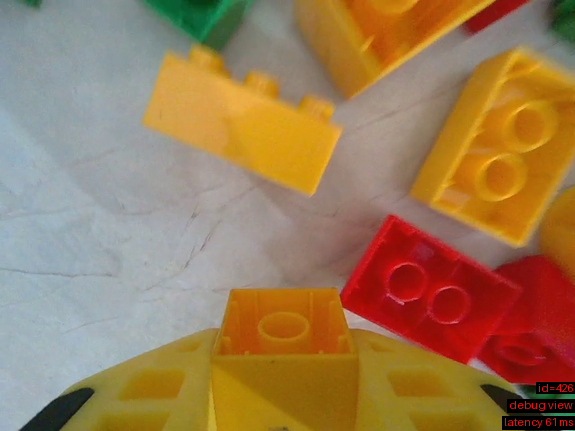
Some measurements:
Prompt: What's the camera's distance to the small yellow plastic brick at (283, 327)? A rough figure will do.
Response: 95 mm

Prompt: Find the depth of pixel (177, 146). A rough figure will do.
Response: 121 mm

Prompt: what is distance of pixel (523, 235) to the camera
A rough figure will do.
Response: 104 mm

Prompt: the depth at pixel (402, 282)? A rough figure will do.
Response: 117 mm

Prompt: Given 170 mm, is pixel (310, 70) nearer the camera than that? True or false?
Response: true

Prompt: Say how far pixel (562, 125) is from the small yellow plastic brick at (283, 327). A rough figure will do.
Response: 98 mm

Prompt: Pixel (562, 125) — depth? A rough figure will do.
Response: 100 mm

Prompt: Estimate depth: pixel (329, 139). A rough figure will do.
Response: 90 mm

